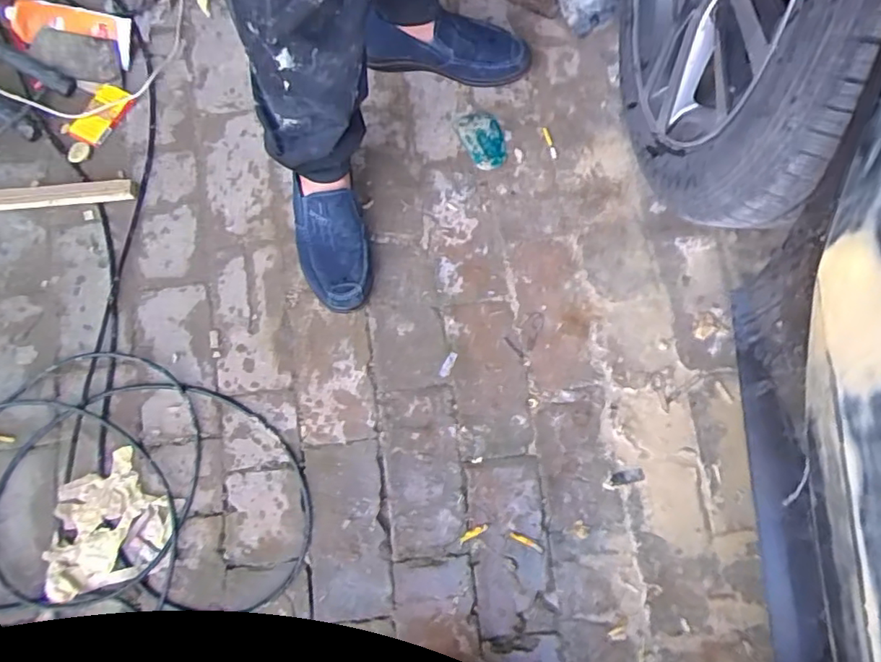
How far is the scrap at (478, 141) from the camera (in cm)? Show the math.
Endpoints: (470, 113), (497, 168)
Physical size ≈ 10.1 cm
Size in the image = √((497 − 470)² + (168 − 113)²) = 61 px
Focal length ≈ 570 px
Depth = focal length × physical size / size in the image = 570 × 10.1 / 61 = 94.4 cm
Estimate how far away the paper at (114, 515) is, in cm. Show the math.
Endpoints: (43, 586), (168, 502)
Physical size ≈ 20.2 cm
Size in the image = √((168 − 43)² + (586 − 502)²) = 151 px
Depth = focal length × physical size / size in the image = 570 × 20.2 / 151 = 76.3 cm
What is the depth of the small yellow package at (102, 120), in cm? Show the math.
Endpoints: (113, 85), (86, 143)
Physical size ≈ 10.5 cm
Size in the image = √((113 − 86)² + (143 − 85)²) = 64 px
Depth = focal length × physical size / size in the image = 570 × 10.5 / 64 = 93.5 cm
